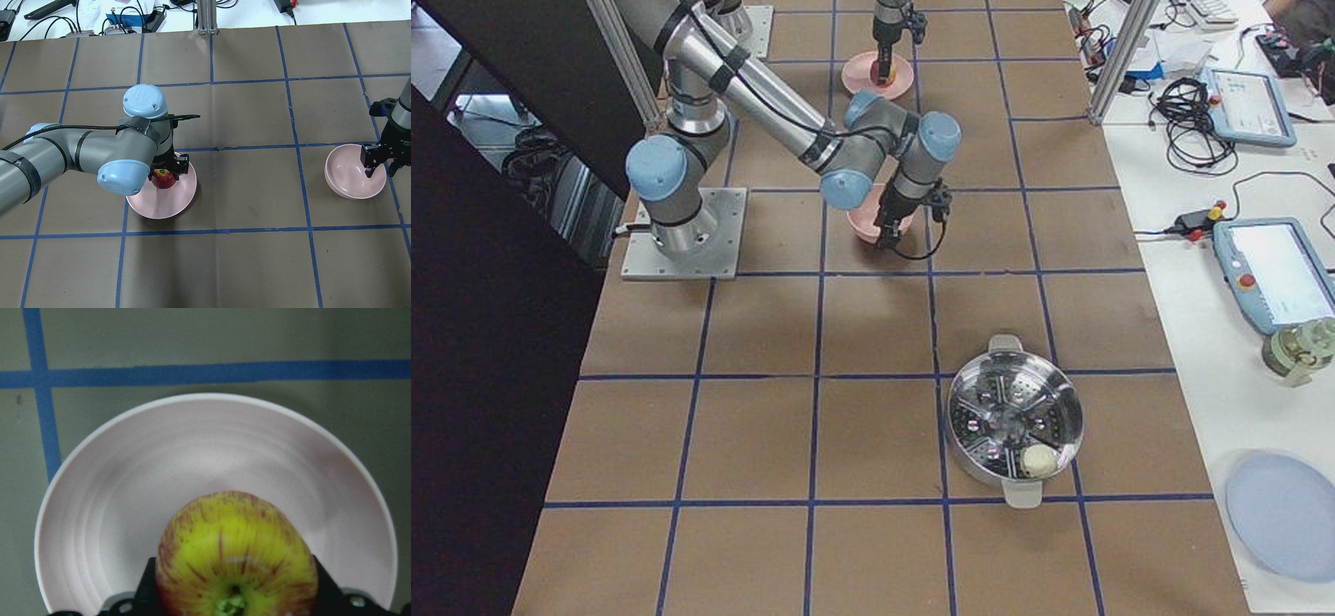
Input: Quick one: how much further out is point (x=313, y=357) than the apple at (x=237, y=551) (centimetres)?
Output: 4.5 centimetres
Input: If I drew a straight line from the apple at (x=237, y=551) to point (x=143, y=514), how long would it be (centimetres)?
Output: 8.5 centimetres
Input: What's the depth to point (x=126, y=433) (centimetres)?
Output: 15.4 centimetres
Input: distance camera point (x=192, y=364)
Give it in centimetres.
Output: 16.2 centimetres
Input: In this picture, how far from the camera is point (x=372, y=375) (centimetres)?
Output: 15.8 centimetres
